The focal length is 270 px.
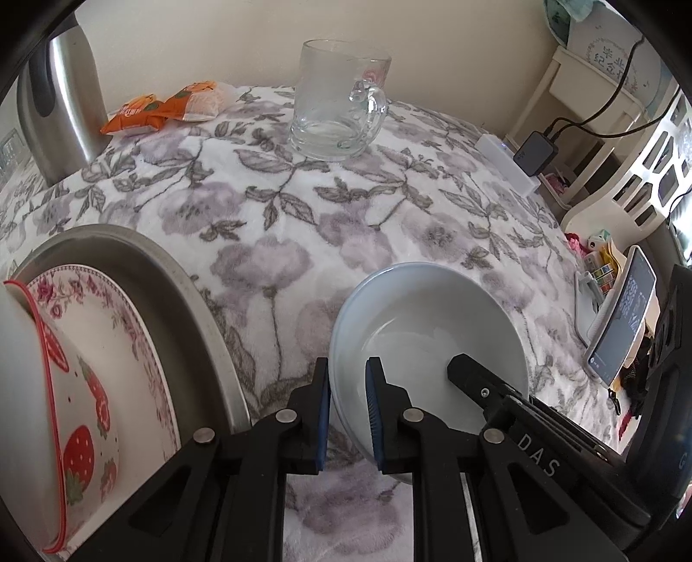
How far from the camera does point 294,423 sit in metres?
0.075

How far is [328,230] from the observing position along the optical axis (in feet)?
0.649

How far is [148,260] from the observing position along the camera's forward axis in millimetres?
100

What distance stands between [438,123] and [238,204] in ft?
1.156

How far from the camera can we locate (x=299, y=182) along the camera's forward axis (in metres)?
0.213

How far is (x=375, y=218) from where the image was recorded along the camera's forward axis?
0.696ft

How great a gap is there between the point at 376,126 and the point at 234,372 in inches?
7.65

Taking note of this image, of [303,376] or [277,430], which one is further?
[303,376]

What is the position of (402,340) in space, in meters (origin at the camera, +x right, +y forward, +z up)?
(0.033, 0.149, -0.025)

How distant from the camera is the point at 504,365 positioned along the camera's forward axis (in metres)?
0.133

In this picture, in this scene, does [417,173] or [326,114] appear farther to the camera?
[417,173]

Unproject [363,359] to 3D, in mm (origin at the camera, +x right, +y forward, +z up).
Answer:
(10, 140, -33)

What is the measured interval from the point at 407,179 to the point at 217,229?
0.186m

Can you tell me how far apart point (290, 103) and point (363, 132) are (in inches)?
6.77

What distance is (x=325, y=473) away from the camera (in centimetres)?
12.6

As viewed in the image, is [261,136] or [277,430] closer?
[277,430]

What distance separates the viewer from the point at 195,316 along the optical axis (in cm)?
9.5
